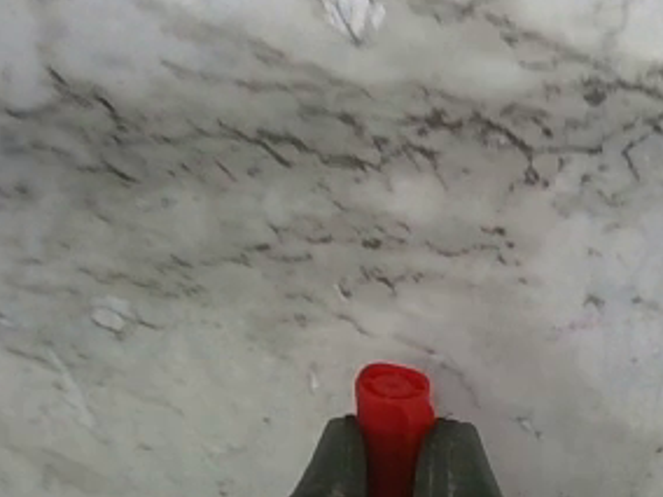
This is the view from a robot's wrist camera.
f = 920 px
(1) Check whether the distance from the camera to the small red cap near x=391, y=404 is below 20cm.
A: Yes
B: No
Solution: A
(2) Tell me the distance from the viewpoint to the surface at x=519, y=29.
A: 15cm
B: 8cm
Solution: A
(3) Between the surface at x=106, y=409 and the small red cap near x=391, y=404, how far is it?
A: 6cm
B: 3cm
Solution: A
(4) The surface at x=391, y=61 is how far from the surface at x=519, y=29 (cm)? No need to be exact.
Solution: 2cm
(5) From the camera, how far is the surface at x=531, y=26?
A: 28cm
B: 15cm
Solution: B
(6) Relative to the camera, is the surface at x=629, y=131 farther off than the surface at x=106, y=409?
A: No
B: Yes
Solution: A
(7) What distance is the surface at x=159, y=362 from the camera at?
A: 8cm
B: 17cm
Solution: B
